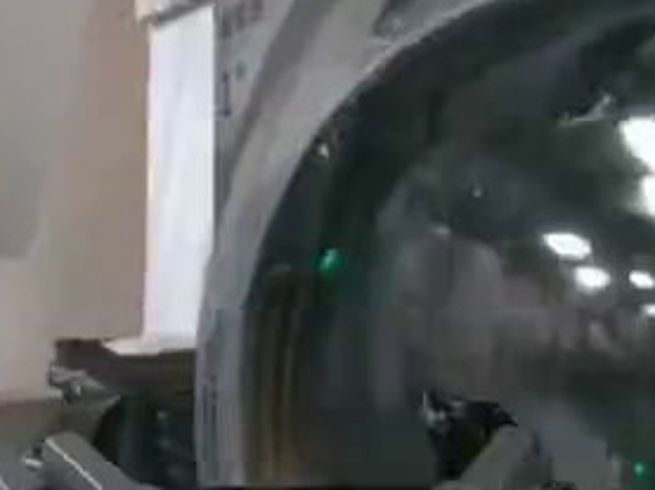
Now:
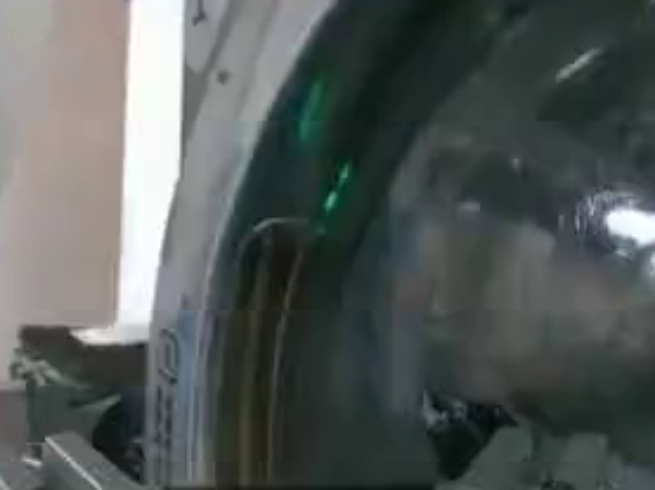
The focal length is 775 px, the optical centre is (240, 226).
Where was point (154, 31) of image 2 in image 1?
[174, 63]
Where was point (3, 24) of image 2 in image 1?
[37, 65]
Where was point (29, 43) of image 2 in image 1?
[61, 81]
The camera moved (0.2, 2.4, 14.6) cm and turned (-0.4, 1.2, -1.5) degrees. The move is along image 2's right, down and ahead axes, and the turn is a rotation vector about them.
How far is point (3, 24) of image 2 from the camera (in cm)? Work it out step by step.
Match in image 1: (37, 65)
Lens distortion: small
Corrected for the turn = (37, 65) rotated by (0.4, -1.2, 1.5) degrees = (24, 53)
Parallax in y = 53 - 24 = 29 px
Pixels from centre = 53 - 226 = -173 px
Depth = (focal length × move down - pixels from centre × move ahead) / parallax = (775 × 2.4 - (-173) × 14.6) / 29 = (1860 - (-2525.8)) / 29 = 4385.8 / 29 = 151.2 cm
